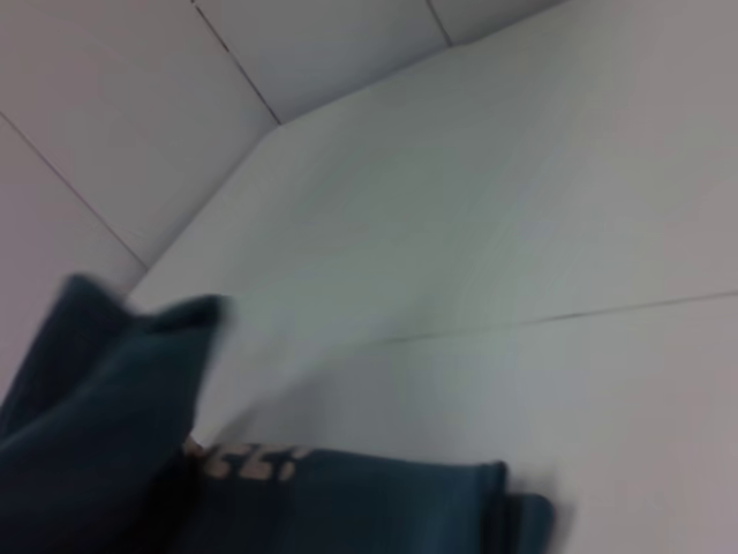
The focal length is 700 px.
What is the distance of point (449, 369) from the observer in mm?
458

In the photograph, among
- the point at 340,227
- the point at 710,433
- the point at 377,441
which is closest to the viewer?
the point at 710,433

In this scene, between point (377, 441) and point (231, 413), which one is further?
point (231, 413)

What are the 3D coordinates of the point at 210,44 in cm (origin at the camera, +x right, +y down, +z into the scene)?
(-26.9, -38.4, 114.6)

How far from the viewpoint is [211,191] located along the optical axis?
1135mm

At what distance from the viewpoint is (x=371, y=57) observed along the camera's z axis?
106.3 centimetres

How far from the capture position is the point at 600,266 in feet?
1.484

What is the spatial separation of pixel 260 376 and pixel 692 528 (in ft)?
1.244

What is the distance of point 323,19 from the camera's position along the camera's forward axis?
3.439 feet

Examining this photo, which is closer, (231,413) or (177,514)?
(177,514)

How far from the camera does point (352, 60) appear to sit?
3.545ft

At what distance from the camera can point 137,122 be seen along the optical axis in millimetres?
1044

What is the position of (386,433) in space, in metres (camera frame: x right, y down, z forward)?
(0.007, 0.097, 0.444)

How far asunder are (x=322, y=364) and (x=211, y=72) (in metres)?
0.755

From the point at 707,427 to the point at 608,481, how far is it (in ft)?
0.168

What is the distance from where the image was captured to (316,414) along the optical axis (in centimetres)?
50.2

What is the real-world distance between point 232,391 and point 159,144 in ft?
1.953

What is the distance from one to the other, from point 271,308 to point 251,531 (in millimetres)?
299

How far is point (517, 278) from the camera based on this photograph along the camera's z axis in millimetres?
493

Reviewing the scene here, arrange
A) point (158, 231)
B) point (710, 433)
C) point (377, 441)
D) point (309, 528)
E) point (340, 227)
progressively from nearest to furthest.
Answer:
point (710, 433)
point (309, 528)
point (377, 441)
point (340, 227)
point (158, 231)

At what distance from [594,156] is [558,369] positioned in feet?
0.745

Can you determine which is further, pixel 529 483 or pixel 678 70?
pixel 678 70

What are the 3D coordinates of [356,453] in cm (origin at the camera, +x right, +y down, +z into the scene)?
(-1.2, 11.0, 44.4)
